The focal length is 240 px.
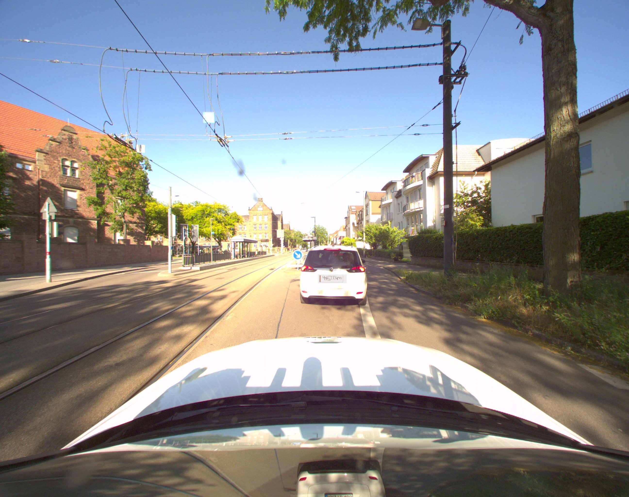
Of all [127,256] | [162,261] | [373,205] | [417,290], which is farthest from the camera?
[373,205]

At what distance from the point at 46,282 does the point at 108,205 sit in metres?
30.1

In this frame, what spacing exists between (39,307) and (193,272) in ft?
32.1

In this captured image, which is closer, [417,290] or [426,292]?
[426,292]

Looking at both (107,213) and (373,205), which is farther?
(373,205)

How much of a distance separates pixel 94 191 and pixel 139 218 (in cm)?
660

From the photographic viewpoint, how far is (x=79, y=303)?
7.21 meters

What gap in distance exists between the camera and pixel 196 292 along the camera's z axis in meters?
8.79

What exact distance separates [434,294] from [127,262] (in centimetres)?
2982

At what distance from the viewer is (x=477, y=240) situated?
1137 centimetres

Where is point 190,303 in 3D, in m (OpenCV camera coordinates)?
(-3.73, 1.62, 6.86)

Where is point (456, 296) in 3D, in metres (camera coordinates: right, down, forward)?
(3.67, 1.30, 6.27)

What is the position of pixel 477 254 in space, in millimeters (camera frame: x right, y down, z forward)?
(7764, 374, 11534)

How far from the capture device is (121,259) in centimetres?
2449

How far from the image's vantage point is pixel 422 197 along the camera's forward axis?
2565cm

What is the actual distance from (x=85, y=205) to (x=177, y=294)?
119 feet

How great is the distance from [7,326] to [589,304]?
11.5 metres

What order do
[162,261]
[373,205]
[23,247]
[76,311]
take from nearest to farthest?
[76,311] < [23,247] < [162,261] < [373,205]

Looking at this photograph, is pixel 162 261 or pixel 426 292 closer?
pixel 426 292

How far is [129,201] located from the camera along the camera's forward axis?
3100 cm

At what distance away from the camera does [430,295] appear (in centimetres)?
770

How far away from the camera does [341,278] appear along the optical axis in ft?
19.6

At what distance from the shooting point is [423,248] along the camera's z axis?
16.7 m
